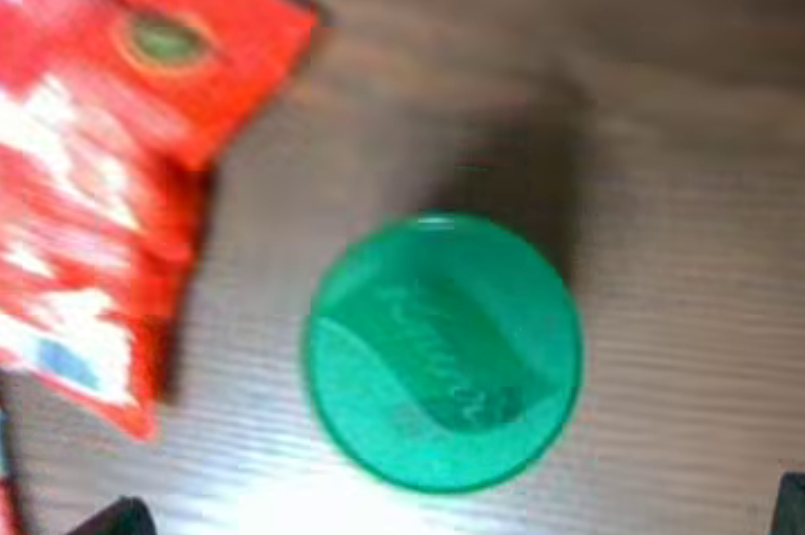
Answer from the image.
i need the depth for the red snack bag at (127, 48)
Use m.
0.218 meters

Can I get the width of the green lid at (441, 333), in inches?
2.5 inches

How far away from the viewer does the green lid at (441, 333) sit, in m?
0.163 meters

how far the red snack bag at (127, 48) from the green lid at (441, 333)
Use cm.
13.6 centimeters

